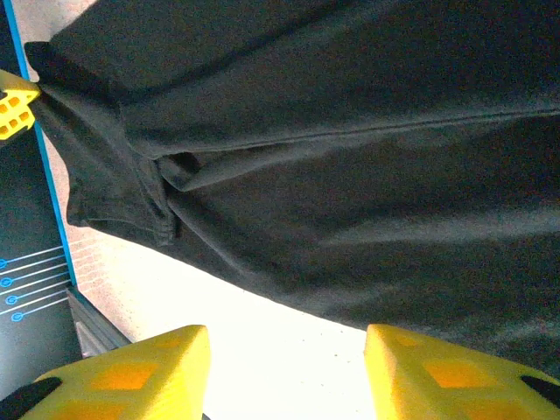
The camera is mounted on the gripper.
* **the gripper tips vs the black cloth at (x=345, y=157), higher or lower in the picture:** lower
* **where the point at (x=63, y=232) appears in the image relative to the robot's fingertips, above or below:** above
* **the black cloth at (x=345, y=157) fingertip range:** 4 inches
